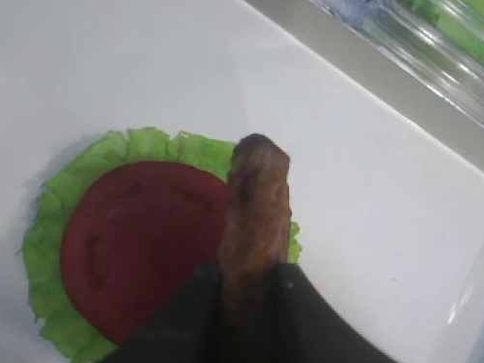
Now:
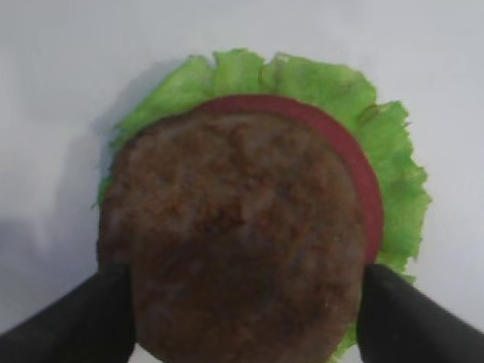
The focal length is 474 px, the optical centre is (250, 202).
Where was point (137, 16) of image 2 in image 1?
[69, 97]
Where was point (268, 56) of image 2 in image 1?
[172, 134]
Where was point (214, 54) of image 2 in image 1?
[128, 130]
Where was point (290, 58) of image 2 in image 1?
[190, 136]
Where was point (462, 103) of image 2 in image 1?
[333, 174]
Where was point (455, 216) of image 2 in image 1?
[331, 264]
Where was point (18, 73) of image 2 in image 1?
out of view
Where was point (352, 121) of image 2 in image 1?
hidden
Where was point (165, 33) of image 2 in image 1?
[92, 112]
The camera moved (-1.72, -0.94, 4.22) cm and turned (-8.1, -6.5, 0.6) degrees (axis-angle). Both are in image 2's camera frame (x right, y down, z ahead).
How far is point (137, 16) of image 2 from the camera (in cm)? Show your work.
Same point in image 1: (69, 97)
Lens distortion: small
Without the rotation = (69, 97) rotated by (8.1, 6.5, -0.6) degrees = (121, 31)
Disparity in x = 121 - 137 = -16 px
Pixels from centre = 121 - 250 = -129 px
Depth = (focal length × move right - pixels from centre × move ahead) / disparity = (474 × (-1.72) - (-129) × 4.22) / (-16) = (-815.28 - (-544.38)) / (-16) = -270.9 / (-16) = 16.9 cm
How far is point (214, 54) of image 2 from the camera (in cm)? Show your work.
Same point in image 1: (128, 130)
Lens distortion: small
Without the rotation = (128, 130) rotated by (8.1, 6.5, -0.6) degrees = (180, 63)
Disparity in x = 180 - 214 = -34 px
Pixels from centre = 180 - 250 = -70 px
Depth = (focal length × move right - pixels from centre × move ahead) / disparity = (474 × (-1.72) - (-70) × 4.22) / (-34) = (-815.28 - (-295.4)) / (-34) = -519.88 / (-34) = 15.3 cm
